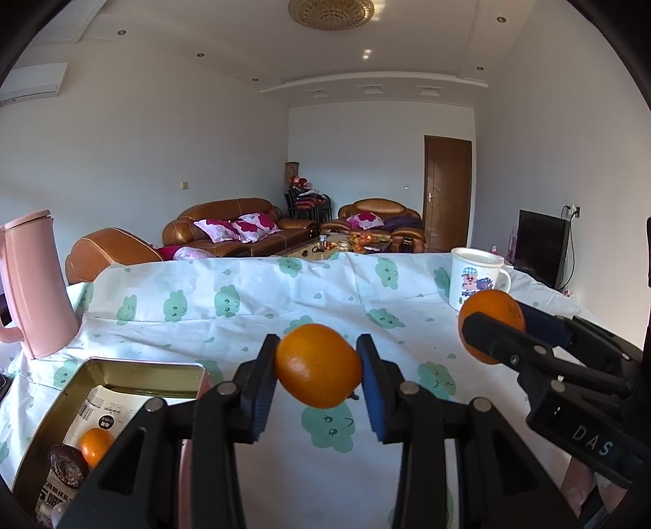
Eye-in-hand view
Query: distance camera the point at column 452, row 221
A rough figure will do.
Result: I'd estimate 385 cm.
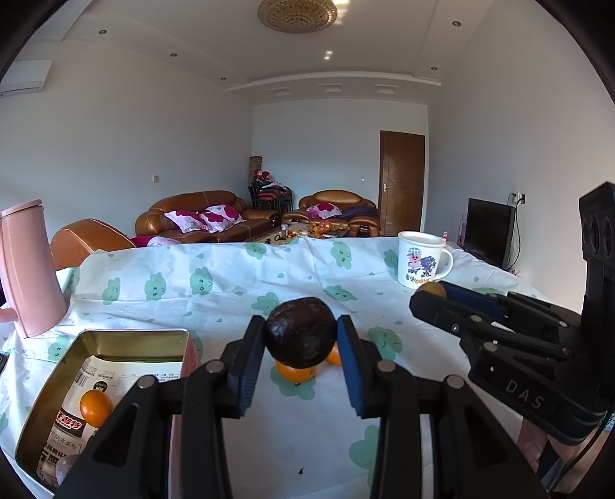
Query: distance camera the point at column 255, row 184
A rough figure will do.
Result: I'd estimate 423 cm.
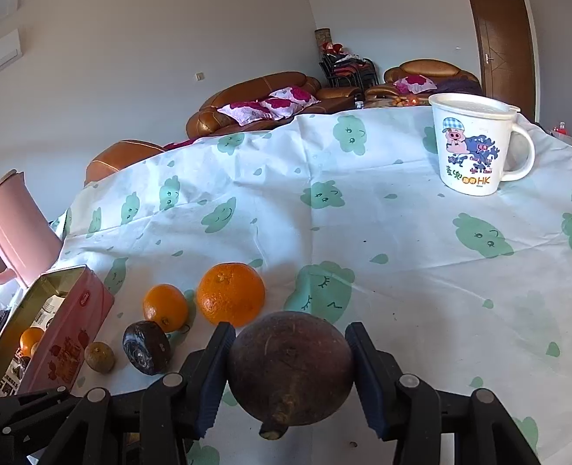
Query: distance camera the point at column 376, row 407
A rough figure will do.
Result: I'd estimate 7 cm.
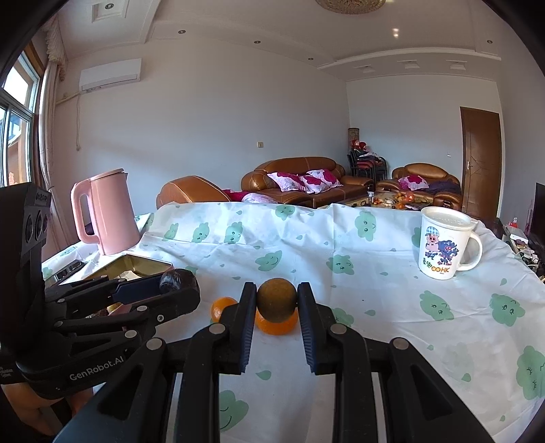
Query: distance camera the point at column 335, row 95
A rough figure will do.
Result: I'd estimate 367 cm.
